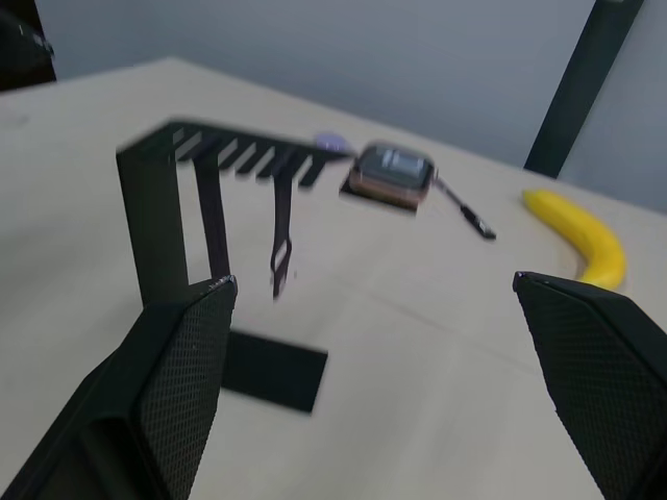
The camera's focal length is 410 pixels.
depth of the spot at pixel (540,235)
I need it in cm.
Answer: Roughly 49.7 cm.
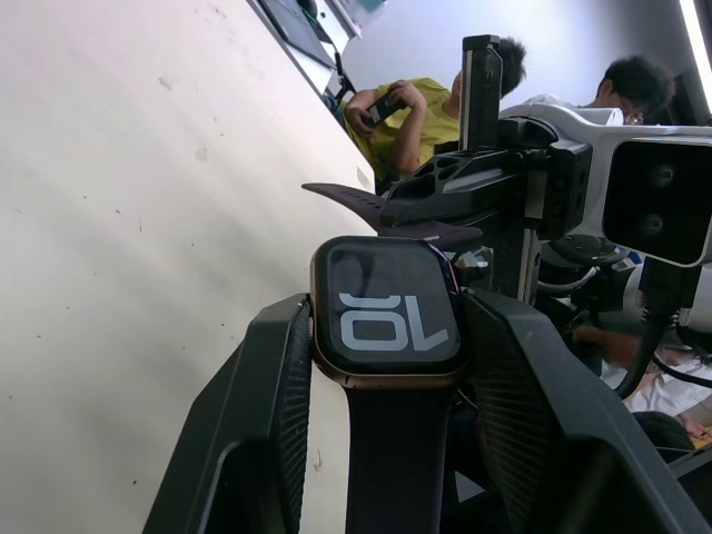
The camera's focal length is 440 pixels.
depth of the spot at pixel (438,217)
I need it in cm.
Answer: Roughly 13.5 cm.
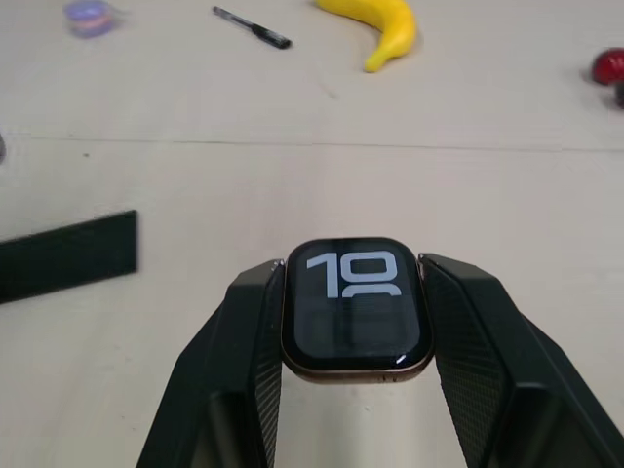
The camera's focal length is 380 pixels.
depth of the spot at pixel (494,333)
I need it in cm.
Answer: Roughly 6.3 cm.
